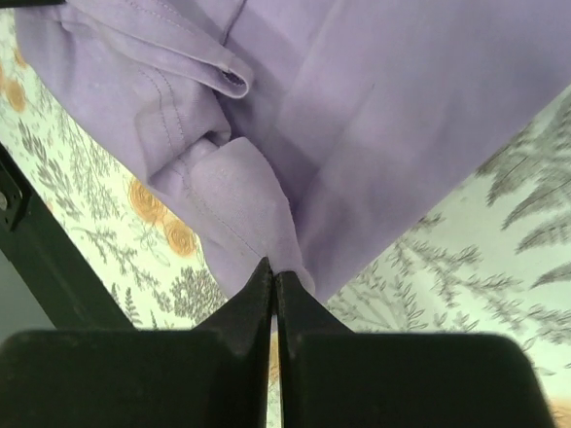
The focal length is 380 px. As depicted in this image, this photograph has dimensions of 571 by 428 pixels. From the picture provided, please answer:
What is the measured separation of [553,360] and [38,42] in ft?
0.989

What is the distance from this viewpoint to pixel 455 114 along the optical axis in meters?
0.170

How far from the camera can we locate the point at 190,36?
0.183 metres

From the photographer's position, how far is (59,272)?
0.380m

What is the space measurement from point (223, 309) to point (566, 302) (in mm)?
165

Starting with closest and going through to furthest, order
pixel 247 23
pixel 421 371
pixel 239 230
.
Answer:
pixel 421 371 → pixel 239 230 → pixel 247 23

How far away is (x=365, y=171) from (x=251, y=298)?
0.375ft

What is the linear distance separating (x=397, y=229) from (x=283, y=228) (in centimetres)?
7.3

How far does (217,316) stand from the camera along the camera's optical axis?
87 millimetres

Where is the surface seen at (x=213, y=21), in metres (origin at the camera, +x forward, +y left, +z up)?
(0.214, 0.041, 0.108)

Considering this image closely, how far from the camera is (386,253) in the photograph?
209mm

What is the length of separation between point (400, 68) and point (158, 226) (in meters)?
0.205

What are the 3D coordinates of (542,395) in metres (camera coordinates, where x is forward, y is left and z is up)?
(0.032, -0.021, -0.015)

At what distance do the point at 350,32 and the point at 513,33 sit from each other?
0.222ft

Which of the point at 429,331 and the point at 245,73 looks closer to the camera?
the point at 245,73

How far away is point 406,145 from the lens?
18.2 cm

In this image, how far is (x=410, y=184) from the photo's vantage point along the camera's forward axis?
0.187m

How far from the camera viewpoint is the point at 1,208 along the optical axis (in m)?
0.397

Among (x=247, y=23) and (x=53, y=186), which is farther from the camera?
(x=53, y=186)

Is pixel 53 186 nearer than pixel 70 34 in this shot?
No

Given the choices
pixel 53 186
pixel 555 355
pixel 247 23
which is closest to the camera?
pixel 555 355

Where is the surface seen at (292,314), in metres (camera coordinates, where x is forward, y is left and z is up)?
(0.088, -0.002, -0.023)

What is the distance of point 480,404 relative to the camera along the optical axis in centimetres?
3.0
